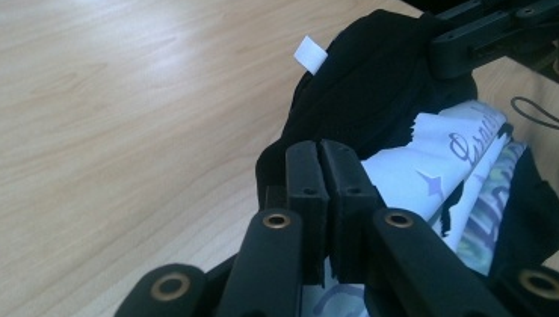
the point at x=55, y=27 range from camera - 12.1in.
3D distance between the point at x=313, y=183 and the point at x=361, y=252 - 0.8in.
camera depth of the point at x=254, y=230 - 2.6in.
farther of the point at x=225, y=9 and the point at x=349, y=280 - The point at x=225, y=9.
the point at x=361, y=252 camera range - 3.1in.
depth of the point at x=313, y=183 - 3.2in.
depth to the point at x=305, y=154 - 3.8in.
